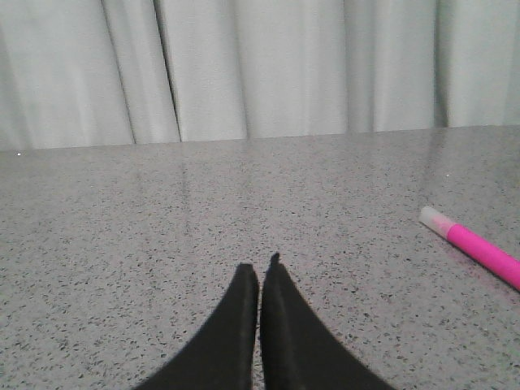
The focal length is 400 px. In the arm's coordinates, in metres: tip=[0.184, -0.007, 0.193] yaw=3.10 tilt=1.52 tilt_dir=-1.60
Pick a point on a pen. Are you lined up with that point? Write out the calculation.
Pen: pixel (499, 262)
Going straight down, the gripper lands: below the picture
Offset right in the picture ≈ 0.152 m
Offset up in the picture ≈ 0.127 m
Picture right, in the arm's axes = (cos(yaw), sin(yaw)) = (cos(3.10), sin(3.10)) = (-0.999, 0.042)
Picture up, in the arm's axes = (-sin(yaw), cos(yaw)) = (-0.042, -0.999)
Move = offset right × picture right + offset up × picture up = 0.152 × (-0.999, 0.042) + 0.127 × (-0.042, -0.999) = (-0.157, -0.120) m
New position = tip + move = (0.184, -0.007) + (-0.157, -0.120) = (0.027, -0.127) m
Distance to move = √((-0.157)² + (-0.120)²) = 0.198 m
Lined up (within 0.02 m)? 0.198 ≥ 0.02, so no
